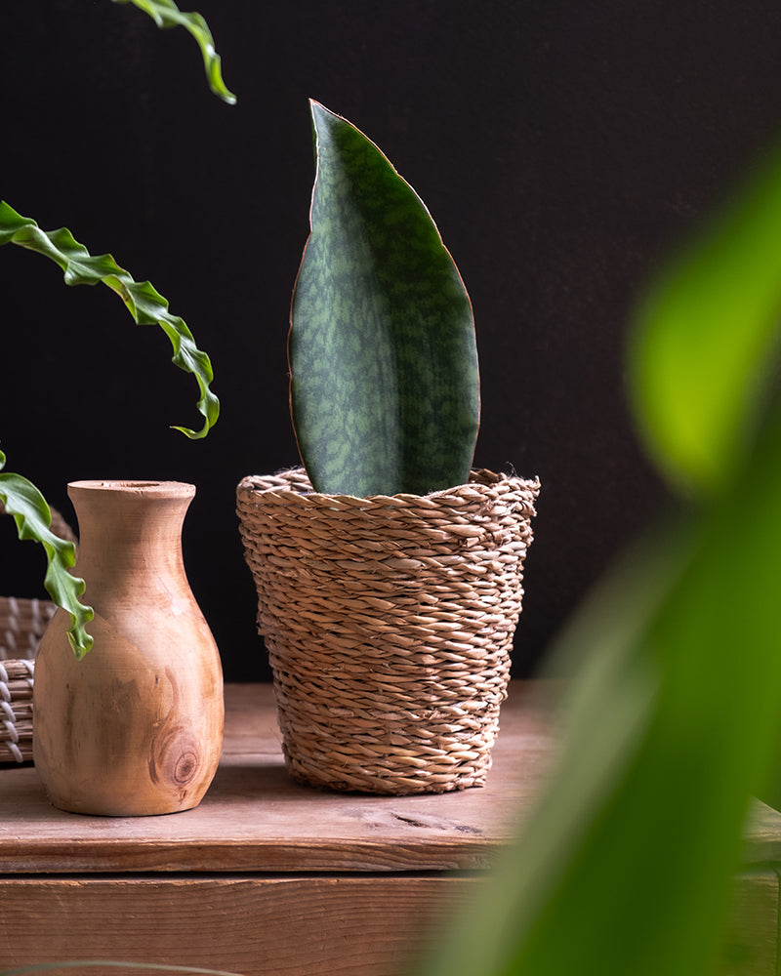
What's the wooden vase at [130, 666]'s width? roughly 9.8 centimetres
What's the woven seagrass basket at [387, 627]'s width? roughly 16.2 centimetres
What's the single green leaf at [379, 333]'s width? roughly 10.6 centimetres
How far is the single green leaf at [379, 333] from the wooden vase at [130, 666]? About 23.6 centimetres apart.
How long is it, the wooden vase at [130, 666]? I'd put the wooden vase at [130, 666] at 17.7 centimetres.
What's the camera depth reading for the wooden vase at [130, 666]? 85.1 centimetres.
